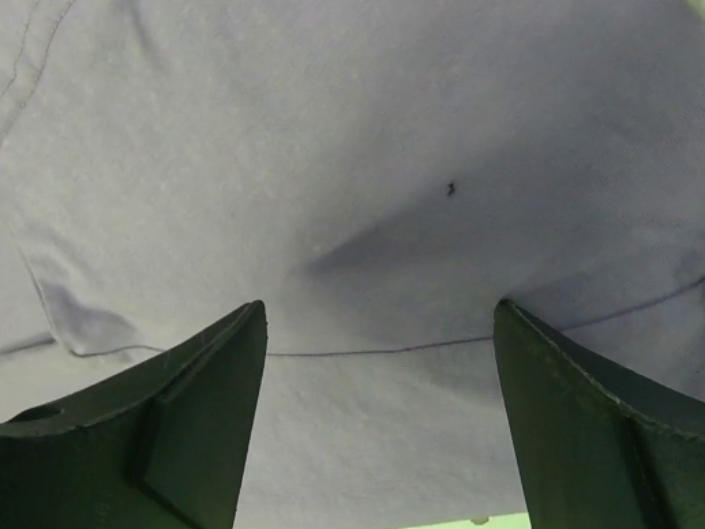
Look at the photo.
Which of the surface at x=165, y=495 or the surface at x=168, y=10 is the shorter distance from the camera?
surface at x=165, y=495

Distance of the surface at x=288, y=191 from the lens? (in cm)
15.8

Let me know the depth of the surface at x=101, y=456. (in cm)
6.6

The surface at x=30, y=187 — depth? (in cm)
19.1

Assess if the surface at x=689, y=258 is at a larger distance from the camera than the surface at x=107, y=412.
yes

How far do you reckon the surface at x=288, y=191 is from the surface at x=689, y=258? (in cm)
10.8

